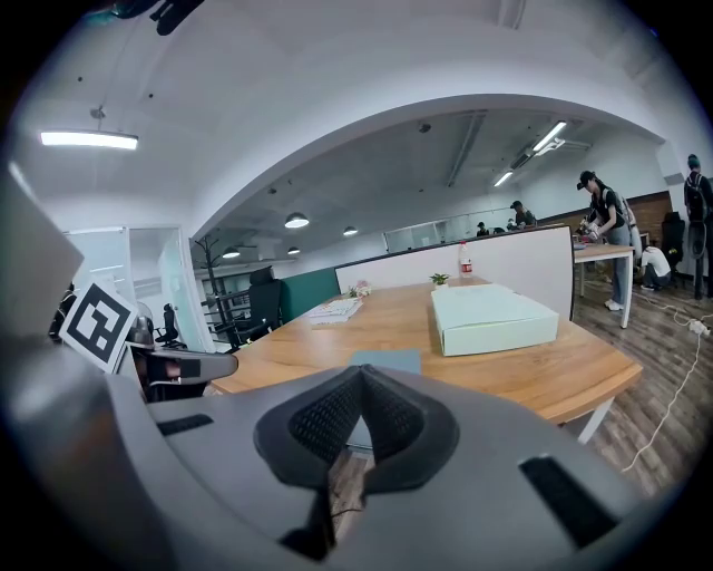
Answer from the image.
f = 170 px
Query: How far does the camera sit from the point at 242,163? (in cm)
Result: Approx. 150.3 centimeters
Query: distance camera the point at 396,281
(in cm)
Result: Approx. 110.2 centimeters
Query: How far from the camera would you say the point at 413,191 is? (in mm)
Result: Approx. 4764 millimeters
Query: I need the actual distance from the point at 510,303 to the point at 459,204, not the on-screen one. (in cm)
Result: Approx. 555.1 centimeters
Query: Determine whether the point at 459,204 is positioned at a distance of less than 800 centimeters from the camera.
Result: Yes
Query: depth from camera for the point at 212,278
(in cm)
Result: Approx. 165.9 centimeters
